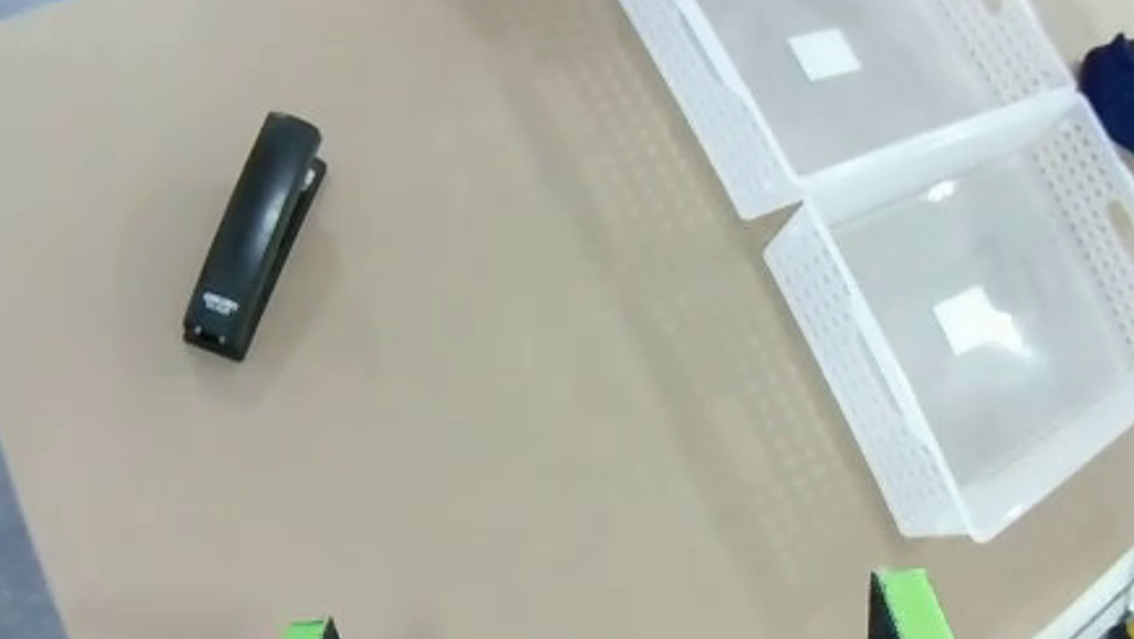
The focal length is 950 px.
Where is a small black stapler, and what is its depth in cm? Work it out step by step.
Pixel: (280, 181)
Edges: (205, 347), (305, 123)
Span in the image = √((305 - 205)² + (347 - 123)²) = 245 px
Physical span ≈ 11.9 cm
Distance = focal length × physical span / span in the image = 950 × 11.9 / 245 = 46.1 cm
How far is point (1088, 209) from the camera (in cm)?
61.2
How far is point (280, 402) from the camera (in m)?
0.461
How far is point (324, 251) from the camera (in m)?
0.491
